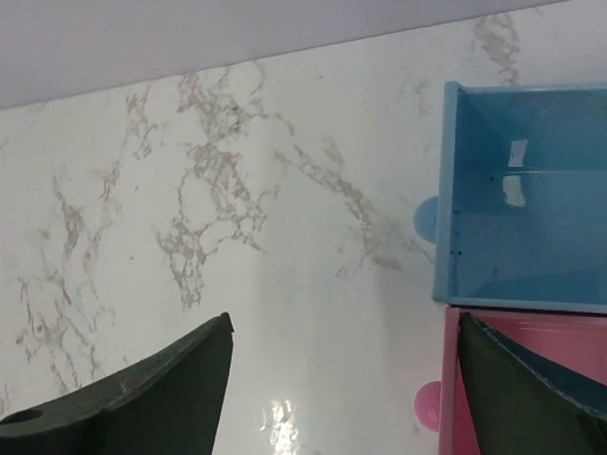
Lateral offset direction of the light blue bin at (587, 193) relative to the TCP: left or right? right
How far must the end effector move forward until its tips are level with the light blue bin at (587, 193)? 2.9 inches along the approach axis.
